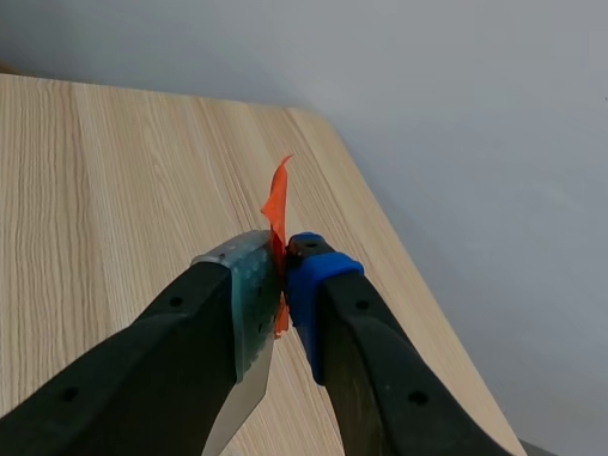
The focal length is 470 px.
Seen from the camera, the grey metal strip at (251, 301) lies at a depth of 11.3cm.
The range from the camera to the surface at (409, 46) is 71.0cm.
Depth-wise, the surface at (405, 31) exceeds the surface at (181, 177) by 10.8cm.
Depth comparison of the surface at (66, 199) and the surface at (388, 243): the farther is the surface at (388, 243).
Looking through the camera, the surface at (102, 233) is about 49.5cm away.
